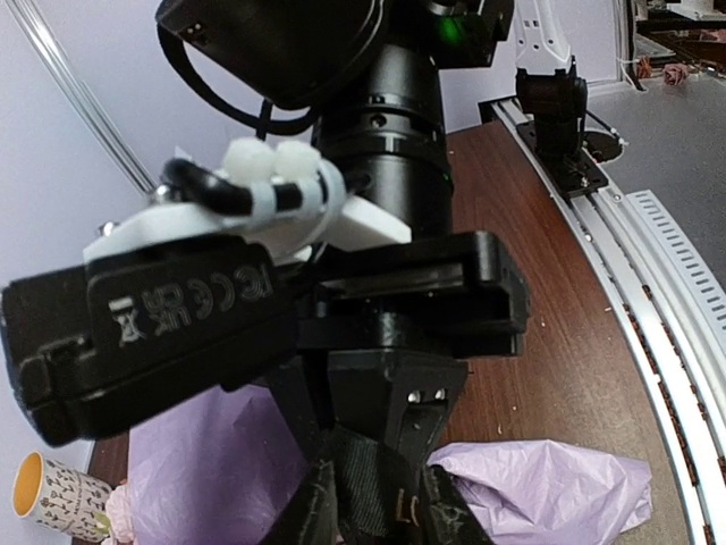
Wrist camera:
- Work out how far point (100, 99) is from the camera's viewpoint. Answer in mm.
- Roughly 579 mm.
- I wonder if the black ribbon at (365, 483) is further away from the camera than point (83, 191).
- No.
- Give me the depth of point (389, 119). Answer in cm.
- Roughly 12.7 cm.
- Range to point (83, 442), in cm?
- Roughly 44.5 cm.
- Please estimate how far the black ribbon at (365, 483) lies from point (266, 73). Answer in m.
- Roughly 0.123 m.
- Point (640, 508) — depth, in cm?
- Roughly 19.1 cm.
